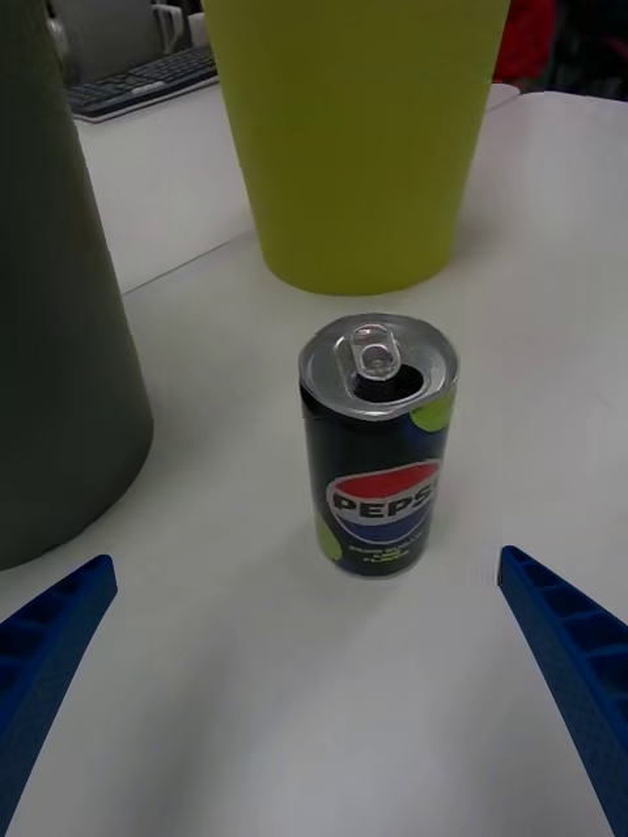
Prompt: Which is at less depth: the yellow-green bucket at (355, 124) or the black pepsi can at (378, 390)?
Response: The black pepsi can

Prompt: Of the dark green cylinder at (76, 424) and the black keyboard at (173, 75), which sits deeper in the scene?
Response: The black keyboard

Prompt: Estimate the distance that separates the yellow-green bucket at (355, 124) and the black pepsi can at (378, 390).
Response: About 206 mm

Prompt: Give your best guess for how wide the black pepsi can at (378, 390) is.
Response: About 47 mm

